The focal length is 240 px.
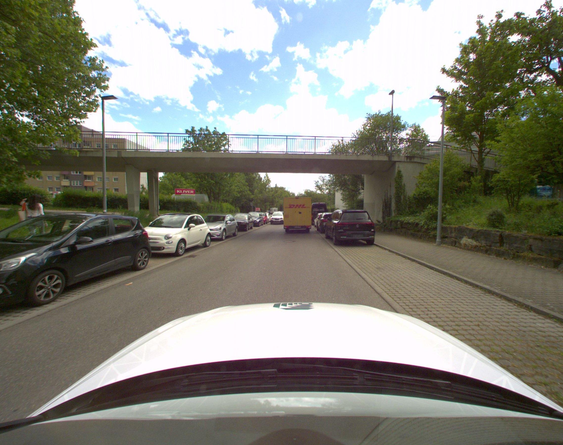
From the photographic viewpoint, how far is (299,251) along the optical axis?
9.42m

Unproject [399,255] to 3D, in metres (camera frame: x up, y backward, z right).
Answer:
(-1.09, -8.13, 4.03)

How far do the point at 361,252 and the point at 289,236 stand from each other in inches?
277

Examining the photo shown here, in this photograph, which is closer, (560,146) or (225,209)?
(560,146)

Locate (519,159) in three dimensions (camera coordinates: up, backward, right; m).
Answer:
(1.94, -7.14, 7.39)

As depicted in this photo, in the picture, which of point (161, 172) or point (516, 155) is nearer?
point (516, 155)

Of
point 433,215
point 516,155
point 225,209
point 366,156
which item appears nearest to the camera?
point 516,155

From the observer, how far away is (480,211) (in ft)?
33.6

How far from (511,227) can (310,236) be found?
9724mm

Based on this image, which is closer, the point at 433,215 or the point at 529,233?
the point at 529,233

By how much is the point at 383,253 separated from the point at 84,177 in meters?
72.7

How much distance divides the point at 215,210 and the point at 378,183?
20.7m

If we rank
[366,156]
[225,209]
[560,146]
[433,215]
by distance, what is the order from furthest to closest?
1. [225,209]
2. [366,156]
3. [433,215]
4. [560,146]

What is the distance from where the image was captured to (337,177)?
24827mm

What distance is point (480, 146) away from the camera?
15544 mm

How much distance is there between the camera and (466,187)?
48.2 ft

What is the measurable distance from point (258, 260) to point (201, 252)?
3.05 metres

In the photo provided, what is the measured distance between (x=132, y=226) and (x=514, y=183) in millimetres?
14270

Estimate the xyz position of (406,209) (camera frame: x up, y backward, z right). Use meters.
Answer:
(0.97, -17.18, 9.14)

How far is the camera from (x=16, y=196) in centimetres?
2236

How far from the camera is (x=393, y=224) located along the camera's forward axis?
15.6m

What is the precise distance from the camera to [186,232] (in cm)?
915

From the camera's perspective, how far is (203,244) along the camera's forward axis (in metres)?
11.2
